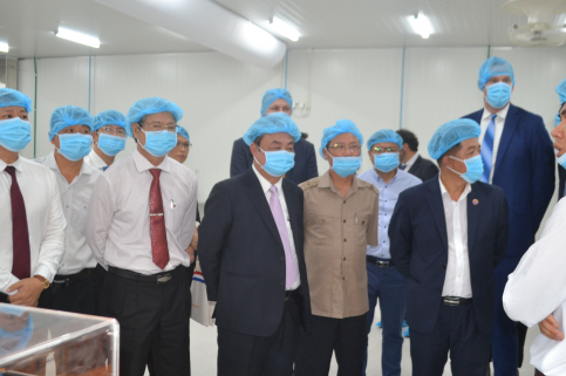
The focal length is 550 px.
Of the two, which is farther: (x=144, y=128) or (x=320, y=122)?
(x=320, y=122)

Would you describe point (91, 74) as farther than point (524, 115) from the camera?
Yes

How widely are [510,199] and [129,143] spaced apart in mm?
10592

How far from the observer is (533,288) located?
1591mm

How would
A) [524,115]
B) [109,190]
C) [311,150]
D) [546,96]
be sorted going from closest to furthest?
[109,190] → [524,115] → [311,150] → [546,96]

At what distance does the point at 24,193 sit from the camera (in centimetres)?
270

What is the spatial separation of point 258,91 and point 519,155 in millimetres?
8188

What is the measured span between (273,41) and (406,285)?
693 cm

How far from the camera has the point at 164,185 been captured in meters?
2.82

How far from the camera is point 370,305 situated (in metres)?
3.77

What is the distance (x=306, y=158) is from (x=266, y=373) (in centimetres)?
181

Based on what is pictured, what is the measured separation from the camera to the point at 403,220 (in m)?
2.92

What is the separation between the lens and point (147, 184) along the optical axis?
277 centimetres

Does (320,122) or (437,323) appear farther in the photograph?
(320,122)

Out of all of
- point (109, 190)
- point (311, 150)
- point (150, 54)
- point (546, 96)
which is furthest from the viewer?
point (150, 54)

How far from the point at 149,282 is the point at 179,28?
534 cm

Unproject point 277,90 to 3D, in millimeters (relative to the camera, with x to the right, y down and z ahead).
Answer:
(-44, -735, 4160)

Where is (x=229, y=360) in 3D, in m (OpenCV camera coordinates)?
(-0.26, 0.82, 2.61)

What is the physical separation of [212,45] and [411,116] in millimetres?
3978

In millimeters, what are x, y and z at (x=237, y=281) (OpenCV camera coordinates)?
(-214, 439, 2564)

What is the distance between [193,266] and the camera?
3.25 metres

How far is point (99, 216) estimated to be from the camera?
271 centimetres

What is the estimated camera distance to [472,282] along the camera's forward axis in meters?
2.70
